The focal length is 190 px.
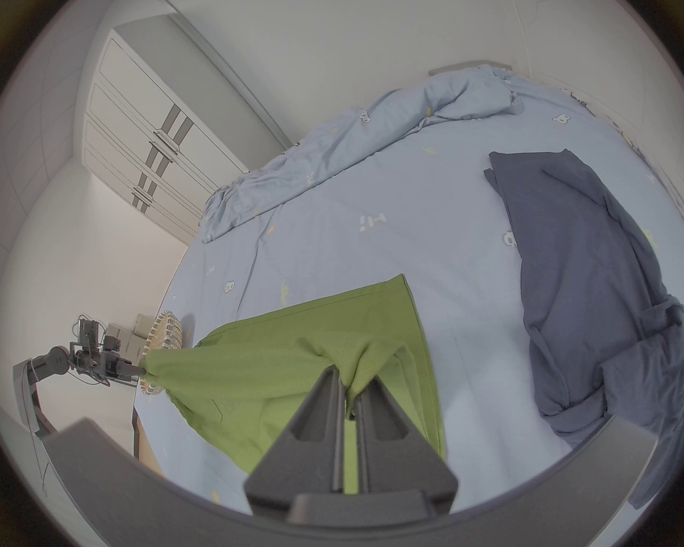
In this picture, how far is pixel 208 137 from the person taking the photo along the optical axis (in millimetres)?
839

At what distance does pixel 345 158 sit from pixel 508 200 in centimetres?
39.9

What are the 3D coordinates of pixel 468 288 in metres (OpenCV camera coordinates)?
(0.145, 0.017, 0.193)

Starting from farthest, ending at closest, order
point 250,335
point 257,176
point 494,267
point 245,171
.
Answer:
point 245,171
point 257,176
point 250,335
point 494,267

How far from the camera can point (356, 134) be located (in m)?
0.443

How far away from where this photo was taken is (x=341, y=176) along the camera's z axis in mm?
461

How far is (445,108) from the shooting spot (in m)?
0.365

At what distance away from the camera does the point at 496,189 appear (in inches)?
8.85

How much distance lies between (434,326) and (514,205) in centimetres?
20.0

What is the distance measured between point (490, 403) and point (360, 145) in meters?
0.564

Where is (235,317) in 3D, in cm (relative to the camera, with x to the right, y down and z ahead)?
(-23.9, 9.8, 38.8)

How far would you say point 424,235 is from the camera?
0.256m

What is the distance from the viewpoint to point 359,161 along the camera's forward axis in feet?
1.515

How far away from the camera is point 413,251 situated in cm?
25.3

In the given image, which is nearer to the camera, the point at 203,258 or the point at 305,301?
the point at 305,301

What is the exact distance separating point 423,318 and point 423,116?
524 millimetres

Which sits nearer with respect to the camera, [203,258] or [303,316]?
[303,316]

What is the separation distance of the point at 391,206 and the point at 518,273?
0.222 metres

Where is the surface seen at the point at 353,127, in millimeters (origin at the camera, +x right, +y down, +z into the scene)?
(30, -412, 454)

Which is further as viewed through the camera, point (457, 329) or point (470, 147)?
point (470, 147)

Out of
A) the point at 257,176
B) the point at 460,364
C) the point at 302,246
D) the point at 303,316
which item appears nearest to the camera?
the point at 460,364

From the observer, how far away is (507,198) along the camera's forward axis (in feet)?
0.668

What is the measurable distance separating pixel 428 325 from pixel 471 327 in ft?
0.156
